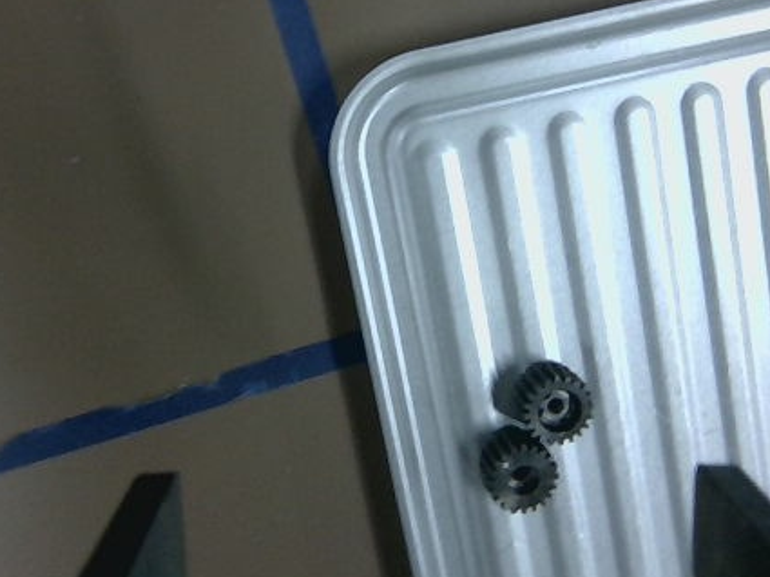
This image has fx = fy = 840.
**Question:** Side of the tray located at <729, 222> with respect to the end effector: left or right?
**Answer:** right

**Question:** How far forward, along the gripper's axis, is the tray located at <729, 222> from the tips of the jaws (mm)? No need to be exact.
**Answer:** 94 mm

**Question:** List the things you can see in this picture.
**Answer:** Two small dark gears, a silver ridged tray, blue tape, a brown surface, gripper fingertips

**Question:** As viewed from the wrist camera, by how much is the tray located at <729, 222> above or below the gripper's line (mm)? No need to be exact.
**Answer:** up: 36 mm

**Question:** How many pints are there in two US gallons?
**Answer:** 16 US pints

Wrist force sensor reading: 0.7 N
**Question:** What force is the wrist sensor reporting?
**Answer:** The wrist sensor is reporting a force of 0.7 N.

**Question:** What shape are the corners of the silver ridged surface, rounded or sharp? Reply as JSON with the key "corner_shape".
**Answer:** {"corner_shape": "rounded"}

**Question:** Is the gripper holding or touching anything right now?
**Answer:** The gripper isn't visibly holding or touching anything.

